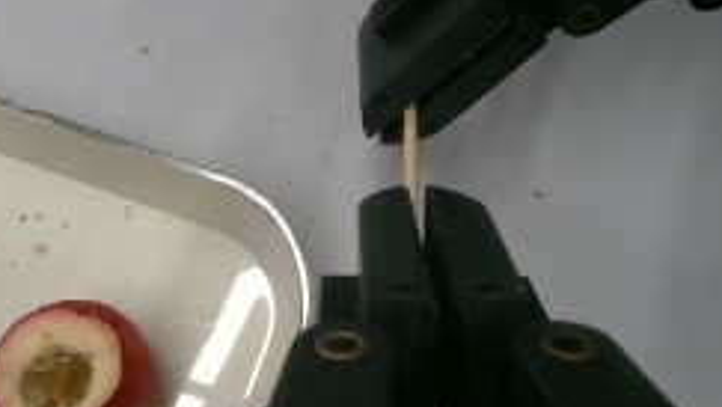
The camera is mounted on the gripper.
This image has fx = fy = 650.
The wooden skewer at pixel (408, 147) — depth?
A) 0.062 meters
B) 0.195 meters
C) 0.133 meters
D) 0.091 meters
C
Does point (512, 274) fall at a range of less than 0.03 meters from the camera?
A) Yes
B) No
B
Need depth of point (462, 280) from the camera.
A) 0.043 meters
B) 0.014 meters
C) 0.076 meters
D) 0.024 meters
C
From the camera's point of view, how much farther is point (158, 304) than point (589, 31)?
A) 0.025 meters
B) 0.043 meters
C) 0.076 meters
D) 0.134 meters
A
